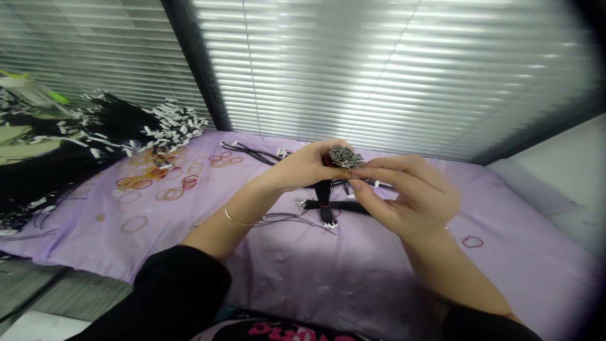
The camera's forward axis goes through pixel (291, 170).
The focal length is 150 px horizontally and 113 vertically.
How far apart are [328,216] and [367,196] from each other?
0.226m

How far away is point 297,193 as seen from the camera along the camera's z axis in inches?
16.02

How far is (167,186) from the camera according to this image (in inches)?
15.79

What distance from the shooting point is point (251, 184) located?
183 mm

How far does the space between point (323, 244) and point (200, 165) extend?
44.8 cm

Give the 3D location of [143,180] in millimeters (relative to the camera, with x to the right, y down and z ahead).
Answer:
(-410, 37, 414)

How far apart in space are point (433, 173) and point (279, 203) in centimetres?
31.5

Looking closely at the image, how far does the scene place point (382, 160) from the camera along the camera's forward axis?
0.142 m

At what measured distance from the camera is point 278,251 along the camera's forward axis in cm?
28.9

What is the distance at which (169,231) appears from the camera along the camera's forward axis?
30.4 cm

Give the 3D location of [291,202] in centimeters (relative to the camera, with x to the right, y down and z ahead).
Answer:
(0.0, 11.1, 38.1)

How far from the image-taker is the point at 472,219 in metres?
0.371

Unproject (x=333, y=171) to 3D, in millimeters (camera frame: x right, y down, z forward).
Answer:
(47, 3, 166)

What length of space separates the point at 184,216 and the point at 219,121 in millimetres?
490

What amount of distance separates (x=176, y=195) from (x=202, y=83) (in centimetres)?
46.9

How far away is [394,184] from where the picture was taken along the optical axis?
0.127 meters

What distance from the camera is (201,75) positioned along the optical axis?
0.463m

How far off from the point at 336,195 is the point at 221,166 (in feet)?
1.211
